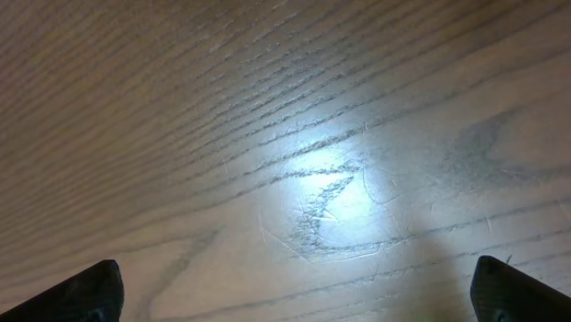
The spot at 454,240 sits 18.5 cm from the camera.
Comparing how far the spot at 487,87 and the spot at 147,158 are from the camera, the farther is the spot at 147,158.
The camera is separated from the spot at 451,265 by 19.3 cm.
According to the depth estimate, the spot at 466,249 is 18.6 cm from the camera.
